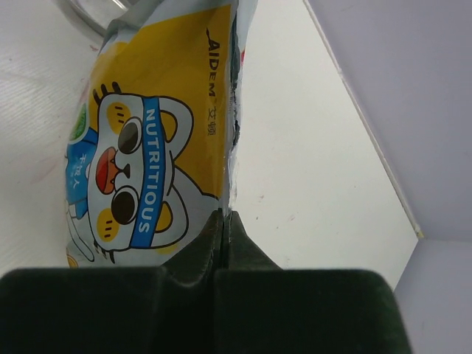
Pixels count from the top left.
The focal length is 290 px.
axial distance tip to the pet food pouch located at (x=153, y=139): 0.064m
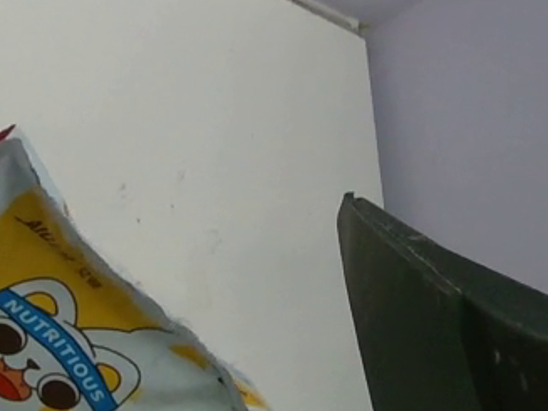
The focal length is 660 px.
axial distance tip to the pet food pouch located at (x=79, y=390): 0.048m
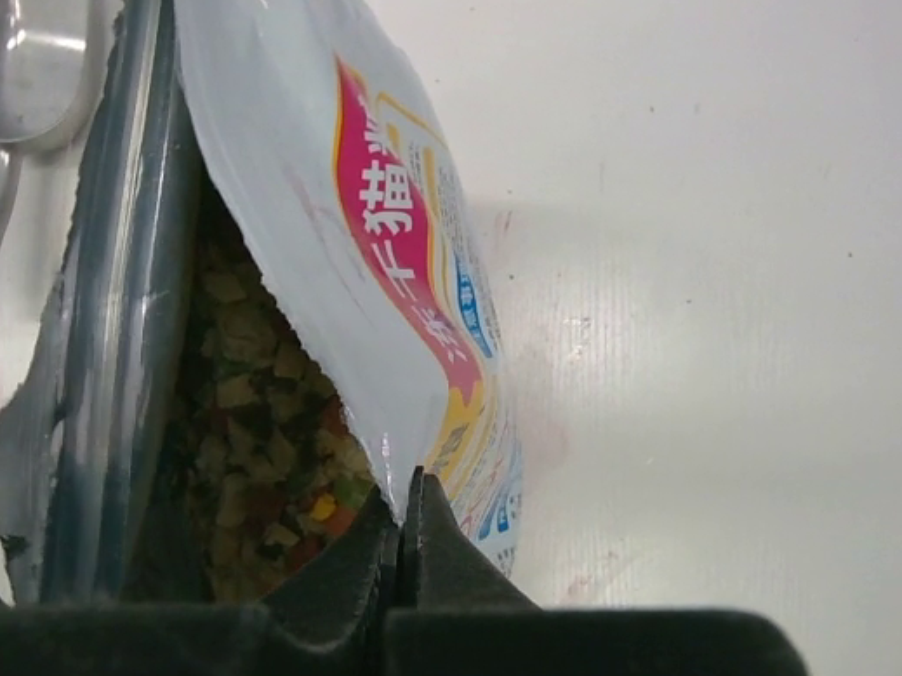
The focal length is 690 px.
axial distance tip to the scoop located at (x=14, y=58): 0.346m
